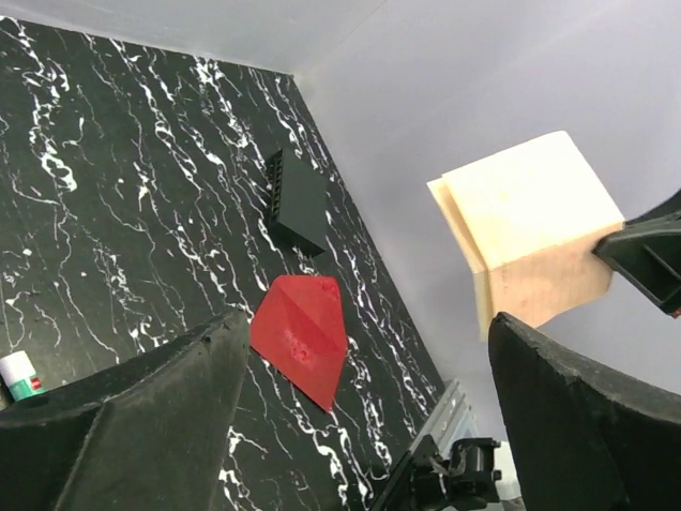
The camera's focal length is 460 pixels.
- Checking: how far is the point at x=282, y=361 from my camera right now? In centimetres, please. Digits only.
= 61.0
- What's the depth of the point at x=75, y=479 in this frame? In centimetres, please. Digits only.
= 6.9
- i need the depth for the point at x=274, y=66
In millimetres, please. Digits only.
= 886
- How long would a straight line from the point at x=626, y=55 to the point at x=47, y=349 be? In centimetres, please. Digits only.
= 85.5
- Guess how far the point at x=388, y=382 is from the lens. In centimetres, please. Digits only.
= 77.4
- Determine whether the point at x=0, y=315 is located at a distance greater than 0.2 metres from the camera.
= Yep.
